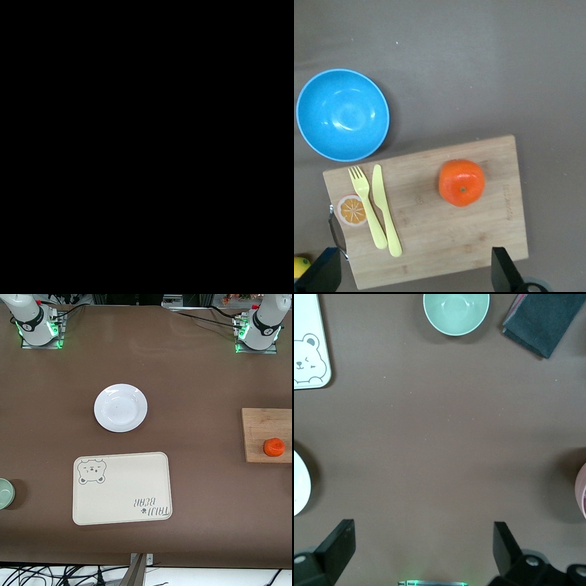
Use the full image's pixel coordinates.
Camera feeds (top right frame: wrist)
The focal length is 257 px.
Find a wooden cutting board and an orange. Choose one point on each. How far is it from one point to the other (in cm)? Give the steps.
Wooden cutting board: at (431, 240), depth ≈ 46.4 cm
Orange: at (462, 183), depth ≈ 38.6 cm
Offset across the image ≈ 12.1 cm
Depth offset = 46.4 - 38.6 = 7.8 cm
Straight-line distance = √(offset across the image² + depth offset²) = √(12.1² + 7.8²) = 14.4 cm
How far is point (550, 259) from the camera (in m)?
0.50
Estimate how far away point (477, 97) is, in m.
0.43
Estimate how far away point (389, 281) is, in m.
0.48
